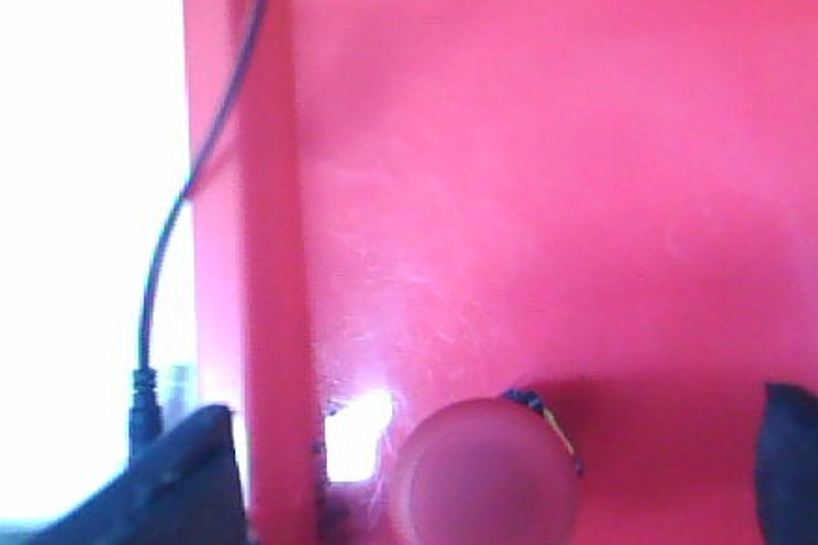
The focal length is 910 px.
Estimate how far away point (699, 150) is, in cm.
27.2
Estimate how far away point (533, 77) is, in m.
0.275
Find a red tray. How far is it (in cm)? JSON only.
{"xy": [688, 161], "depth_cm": 27.1}
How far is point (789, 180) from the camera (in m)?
0.270
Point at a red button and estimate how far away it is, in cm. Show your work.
Position in the image: (484, 491)
Endpoints: (407, 542), (571, 444)
Size in the image = sqrt((571 - 407)**2 + (542 - 444)**2) = 191 px
Actual size ~ 3.8 cm
Distance from the camera = focal length * actual size / size in the image = 910 * 3.8 / 191 = 18.1 cm
